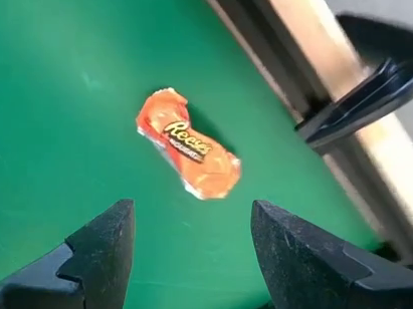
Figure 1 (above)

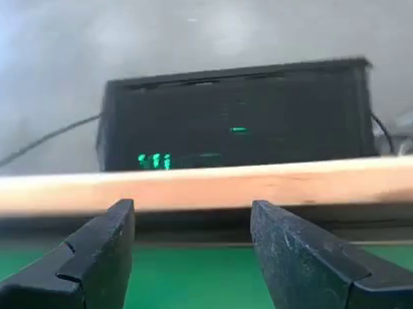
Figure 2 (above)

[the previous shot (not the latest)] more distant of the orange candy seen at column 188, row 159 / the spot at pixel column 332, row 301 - The orange candy seen at column 188, row 159
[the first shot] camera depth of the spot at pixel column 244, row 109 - 8.3 inches
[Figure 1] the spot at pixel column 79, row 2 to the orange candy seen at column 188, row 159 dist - 4.2 inches
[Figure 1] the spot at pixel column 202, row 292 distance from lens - 11.1 inches
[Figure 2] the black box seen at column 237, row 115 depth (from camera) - 22.4 inches
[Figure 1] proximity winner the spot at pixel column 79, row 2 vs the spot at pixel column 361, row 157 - The spot at pixel column 79, row 2
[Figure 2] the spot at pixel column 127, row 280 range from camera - 3.6 inches
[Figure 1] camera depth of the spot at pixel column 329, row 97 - 7.6 inches
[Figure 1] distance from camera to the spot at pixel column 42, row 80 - 7.6 inches
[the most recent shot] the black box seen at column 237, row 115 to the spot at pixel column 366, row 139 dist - 7.9 inches
